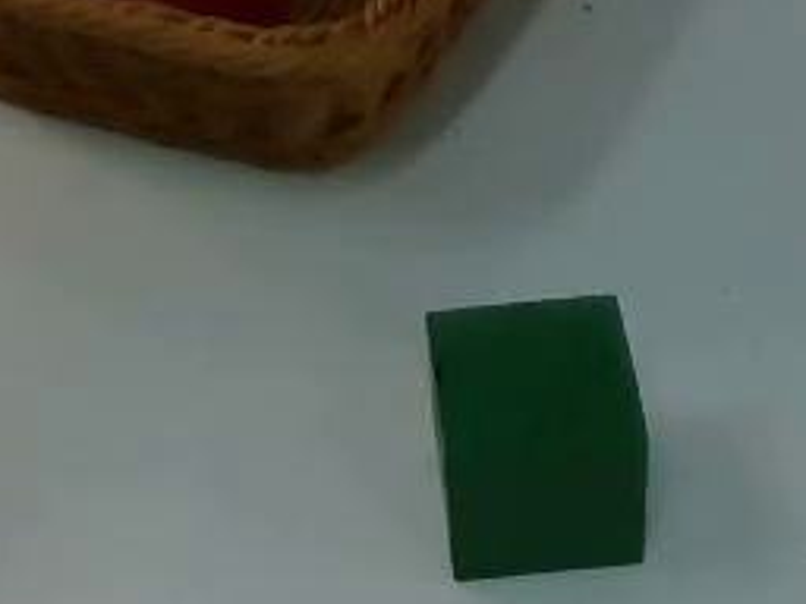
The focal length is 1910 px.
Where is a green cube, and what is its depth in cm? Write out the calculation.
Location: (539, 435)
Edges: (528, 303), (555, 569)
Size in pixels = √((555 - 528)² + (569 - 303)²) = 267 px
True size ≈ 6.7 cm
Depth = focal length · true size / size in pixels = 1910 · 6.7 / 267 = 47.9 cm
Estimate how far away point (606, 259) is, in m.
0.56
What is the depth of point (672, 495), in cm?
50.0
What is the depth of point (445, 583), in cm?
48.6
